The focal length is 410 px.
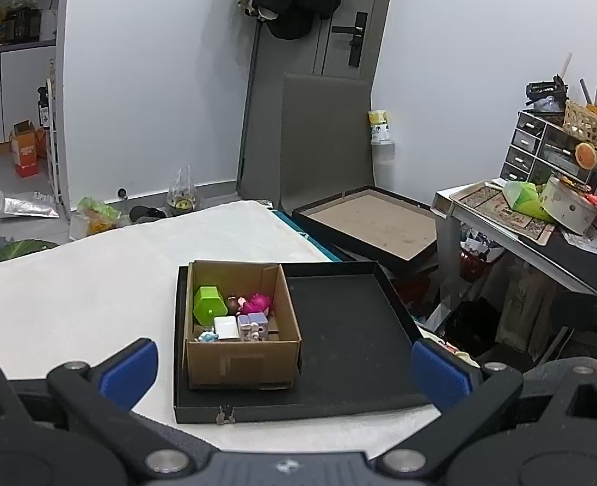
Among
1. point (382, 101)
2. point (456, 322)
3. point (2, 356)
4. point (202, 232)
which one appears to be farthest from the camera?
point (382, 101)

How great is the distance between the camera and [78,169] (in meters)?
1.631

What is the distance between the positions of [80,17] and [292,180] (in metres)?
1.129

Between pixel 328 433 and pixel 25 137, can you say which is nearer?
pixel 328 433

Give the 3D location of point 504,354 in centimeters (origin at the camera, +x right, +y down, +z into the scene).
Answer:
(57.5, 30.9, 99.7)

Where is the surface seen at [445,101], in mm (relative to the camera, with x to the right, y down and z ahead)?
(462, -442, 1160)

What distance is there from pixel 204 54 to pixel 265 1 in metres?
0.451

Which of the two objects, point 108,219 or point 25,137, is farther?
point 25,137

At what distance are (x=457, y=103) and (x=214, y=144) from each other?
127.4 centimetres

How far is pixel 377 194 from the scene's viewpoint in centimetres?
136.0

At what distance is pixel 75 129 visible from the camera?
1531mm

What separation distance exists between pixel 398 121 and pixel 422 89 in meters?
0.154

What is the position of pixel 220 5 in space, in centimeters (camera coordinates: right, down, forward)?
(-35.3, -109.6, 161.6)

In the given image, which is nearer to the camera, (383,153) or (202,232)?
(202,232)

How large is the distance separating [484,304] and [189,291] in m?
0.939

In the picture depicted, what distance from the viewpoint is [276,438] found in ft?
1.647

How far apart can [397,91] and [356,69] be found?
21.0 cm

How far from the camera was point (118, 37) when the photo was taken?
56.33 inches

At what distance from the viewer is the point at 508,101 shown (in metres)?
0.986

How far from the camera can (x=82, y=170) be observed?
1.645 m

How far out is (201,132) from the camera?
1924 mm

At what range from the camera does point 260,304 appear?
2.237ft

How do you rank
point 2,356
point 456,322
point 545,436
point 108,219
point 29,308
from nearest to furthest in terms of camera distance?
point 545,436 → point 2,356 → point 29,308 → point 456,322 → point 108,219
